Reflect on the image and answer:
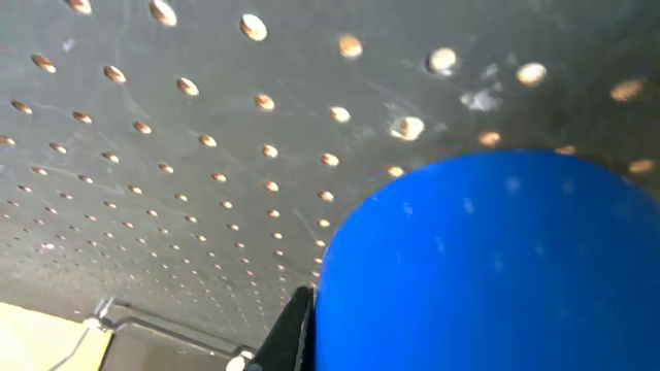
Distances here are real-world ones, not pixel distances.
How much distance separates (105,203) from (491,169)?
0.485ft

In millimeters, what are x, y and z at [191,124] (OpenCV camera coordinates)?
(-37, -18, 92)

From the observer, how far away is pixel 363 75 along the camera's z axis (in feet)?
0.232

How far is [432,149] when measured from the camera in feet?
0.279

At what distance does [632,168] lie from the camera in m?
0.080

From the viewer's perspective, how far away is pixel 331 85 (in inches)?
2.90

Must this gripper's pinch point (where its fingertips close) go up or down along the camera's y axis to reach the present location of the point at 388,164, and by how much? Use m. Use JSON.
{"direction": "up", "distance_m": 0.037}

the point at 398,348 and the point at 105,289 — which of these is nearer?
the point at 398,348

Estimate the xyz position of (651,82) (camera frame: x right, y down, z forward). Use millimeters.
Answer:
(60, -19, 62)

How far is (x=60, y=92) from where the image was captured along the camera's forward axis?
90 millimetres

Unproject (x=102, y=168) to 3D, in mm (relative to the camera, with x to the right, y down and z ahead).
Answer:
(-80, -7, 119)

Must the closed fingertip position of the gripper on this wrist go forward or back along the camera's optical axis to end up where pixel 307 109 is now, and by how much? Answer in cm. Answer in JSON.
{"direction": "back", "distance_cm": 1.9}

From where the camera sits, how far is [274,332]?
72mm

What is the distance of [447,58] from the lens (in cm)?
6.4

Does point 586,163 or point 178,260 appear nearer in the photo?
point 586,163

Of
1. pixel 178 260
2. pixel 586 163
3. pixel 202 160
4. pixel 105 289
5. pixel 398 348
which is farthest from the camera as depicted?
pixel 105 289

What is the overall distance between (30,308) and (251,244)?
1.615ft

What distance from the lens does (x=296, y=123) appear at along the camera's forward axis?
8.5cm

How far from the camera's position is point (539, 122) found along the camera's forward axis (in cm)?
7.3

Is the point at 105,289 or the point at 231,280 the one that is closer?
the point at 231,280

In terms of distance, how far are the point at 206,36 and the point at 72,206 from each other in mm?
127

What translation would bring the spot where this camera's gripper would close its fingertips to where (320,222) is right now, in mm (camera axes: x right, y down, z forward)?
(-3, -18, 28)

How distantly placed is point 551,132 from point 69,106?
0.407ft

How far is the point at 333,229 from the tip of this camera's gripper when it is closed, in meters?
0.033

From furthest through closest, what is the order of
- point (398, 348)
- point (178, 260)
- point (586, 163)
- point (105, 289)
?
point (105, 289) > point (178, 260) > point (586, 163) > point (398, 348)
